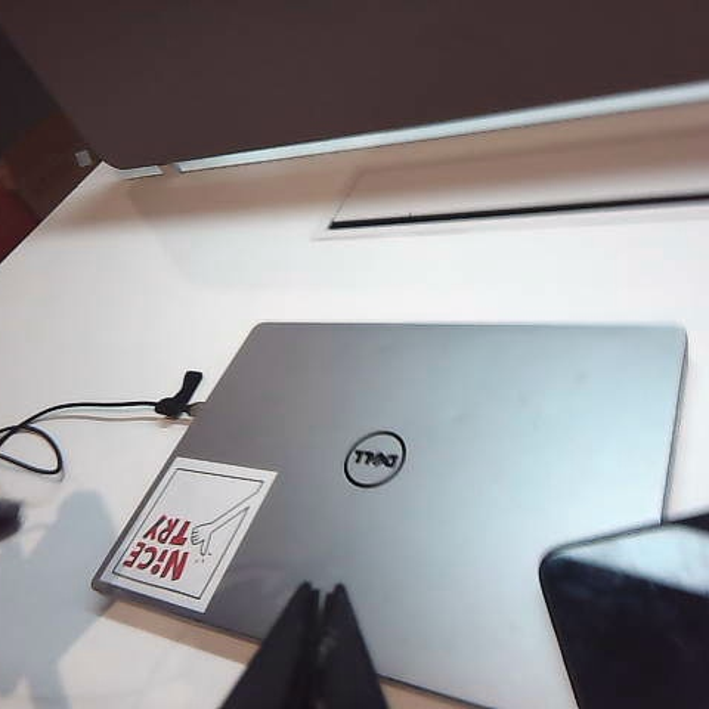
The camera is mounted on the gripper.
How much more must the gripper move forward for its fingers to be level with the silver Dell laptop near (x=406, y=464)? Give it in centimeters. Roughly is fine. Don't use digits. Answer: twenty-four centimetres
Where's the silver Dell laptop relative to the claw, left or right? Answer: right
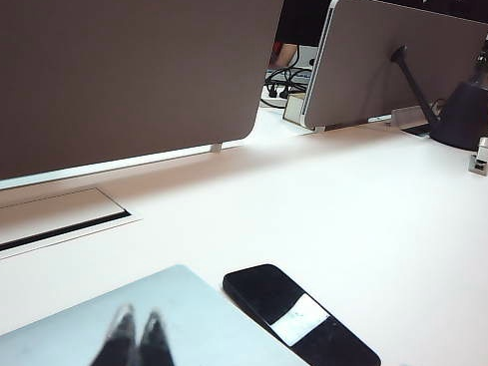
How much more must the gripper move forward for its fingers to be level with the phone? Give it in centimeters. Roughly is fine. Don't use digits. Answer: twenty-nine centimetres
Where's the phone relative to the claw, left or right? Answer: right
